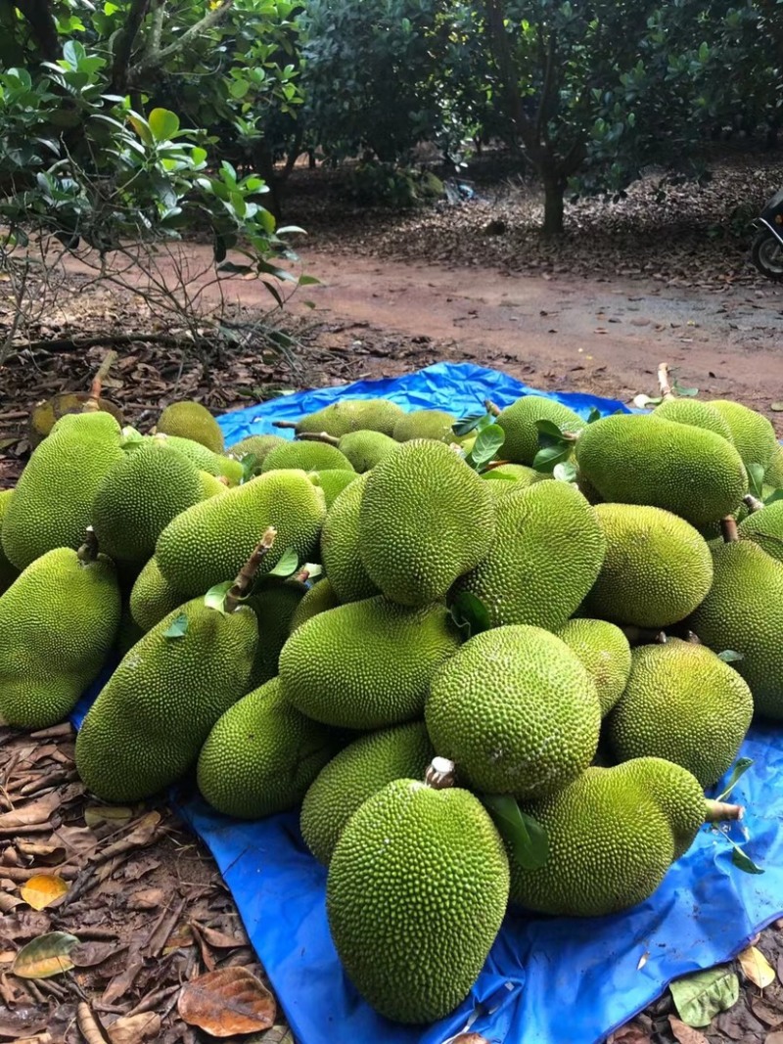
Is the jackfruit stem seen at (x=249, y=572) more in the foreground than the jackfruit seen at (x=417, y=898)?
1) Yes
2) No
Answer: 2
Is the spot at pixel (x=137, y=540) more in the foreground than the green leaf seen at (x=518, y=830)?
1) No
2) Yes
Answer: 1
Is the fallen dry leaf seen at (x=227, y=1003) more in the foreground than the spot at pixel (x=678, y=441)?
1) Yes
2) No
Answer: 1
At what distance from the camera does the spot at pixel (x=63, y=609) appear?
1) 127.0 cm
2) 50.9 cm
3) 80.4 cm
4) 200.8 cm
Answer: 4
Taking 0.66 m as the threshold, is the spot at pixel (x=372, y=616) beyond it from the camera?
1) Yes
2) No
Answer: 1
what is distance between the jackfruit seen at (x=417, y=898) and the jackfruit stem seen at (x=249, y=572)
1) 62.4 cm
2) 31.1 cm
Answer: 1
